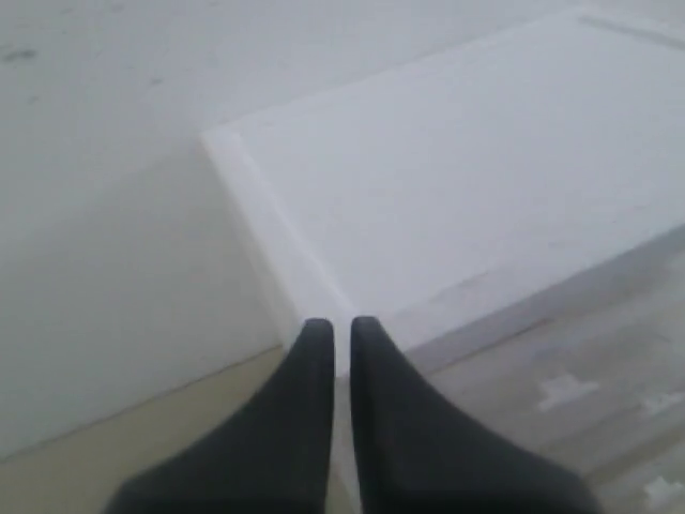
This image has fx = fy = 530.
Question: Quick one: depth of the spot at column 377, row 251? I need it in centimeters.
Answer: Roughly 26.5 centimeters.

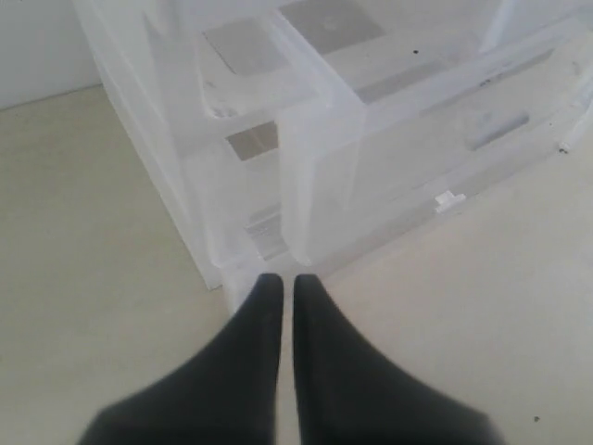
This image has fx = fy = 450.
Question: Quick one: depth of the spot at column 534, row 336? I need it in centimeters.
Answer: Roughly 31.3 centimeters.

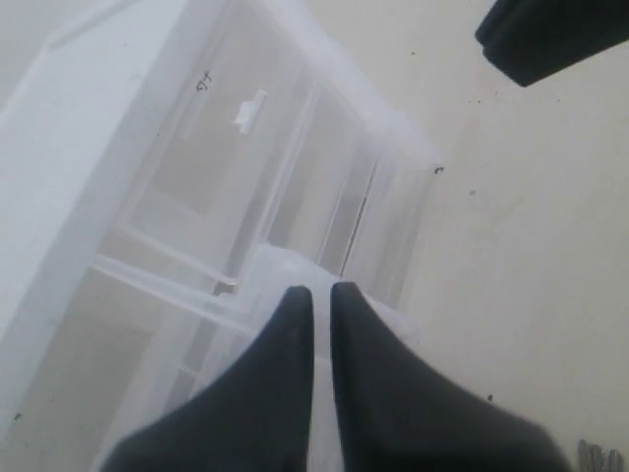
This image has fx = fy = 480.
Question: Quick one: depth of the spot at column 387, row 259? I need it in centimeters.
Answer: Roughly 38.2 centimeters.

